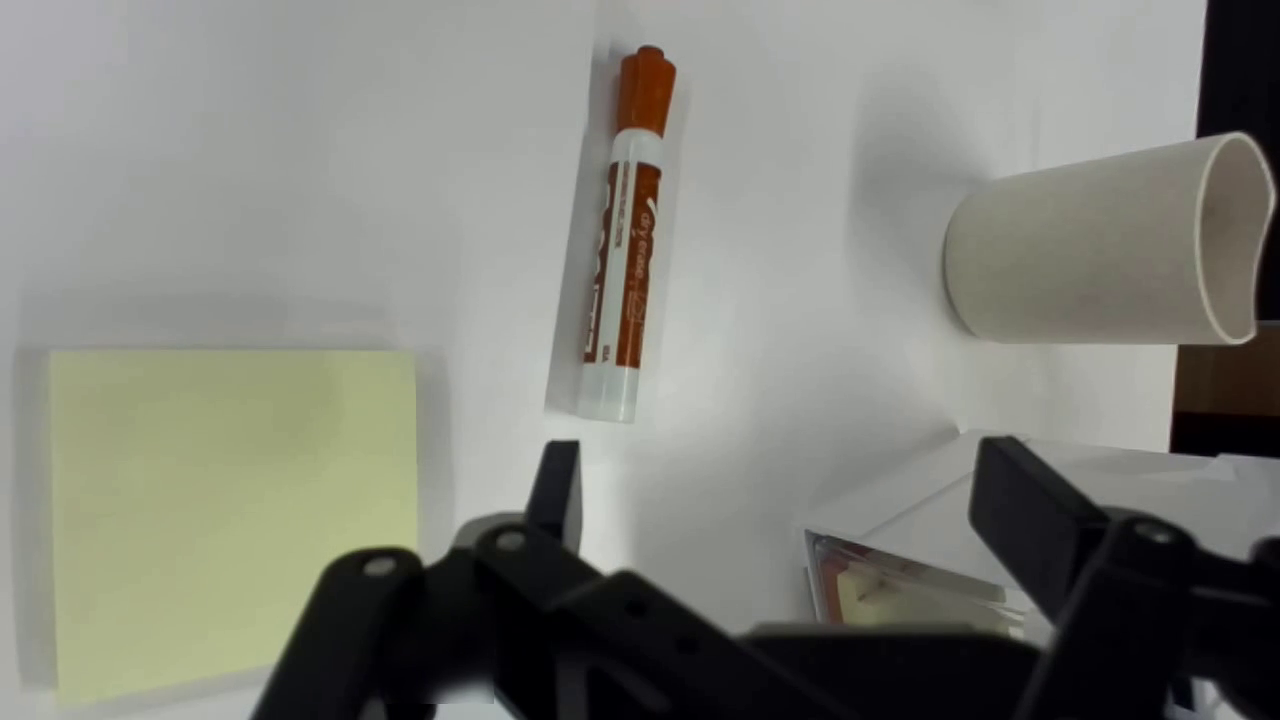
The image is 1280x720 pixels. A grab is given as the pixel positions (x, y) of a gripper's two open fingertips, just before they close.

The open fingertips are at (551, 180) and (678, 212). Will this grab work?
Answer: Yes

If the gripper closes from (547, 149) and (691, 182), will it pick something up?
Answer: Yes

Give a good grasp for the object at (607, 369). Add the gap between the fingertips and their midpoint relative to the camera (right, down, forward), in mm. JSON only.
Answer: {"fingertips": [[564, 221], [660, 247]], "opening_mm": 37, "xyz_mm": [-10, -42, 235]}

